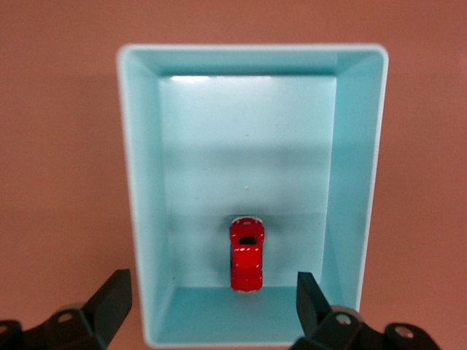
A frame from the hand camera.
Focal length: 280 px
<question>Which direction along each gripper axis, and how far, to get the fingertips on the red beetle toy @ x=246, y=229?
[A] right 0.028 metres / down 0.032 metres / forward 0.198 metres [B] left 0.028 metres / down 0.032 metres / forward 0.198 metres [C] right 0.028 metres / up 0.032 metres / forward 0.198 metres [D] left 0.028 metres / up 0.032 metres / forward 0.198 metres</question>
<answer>[A]</answer>
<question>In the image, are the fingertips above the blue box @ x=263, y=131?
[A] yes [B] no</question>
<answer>[B]</answer>
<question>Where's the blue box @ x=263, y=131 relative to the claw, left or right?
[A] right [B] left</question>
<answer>[A]</answer>
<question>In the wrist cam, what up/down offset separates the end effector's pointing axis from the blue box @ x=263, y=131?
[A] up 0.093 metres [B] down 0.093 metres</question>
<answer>[A]</answer>
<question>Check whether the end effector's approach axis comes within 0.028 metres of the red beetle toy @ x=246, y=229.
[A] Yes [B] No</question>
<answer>[B]</answer>
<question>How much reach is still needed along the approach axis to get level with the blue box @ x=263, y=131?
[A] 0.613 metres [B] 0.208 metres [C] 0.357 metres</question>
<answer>[B]</answer>
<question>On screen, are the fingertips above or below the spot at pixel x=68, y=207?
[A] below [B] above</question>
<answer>[A]</answer>
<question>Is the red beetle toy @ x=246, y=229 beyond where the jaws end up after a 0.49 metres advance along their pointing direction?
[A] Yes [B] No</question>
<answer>[B]</answer>
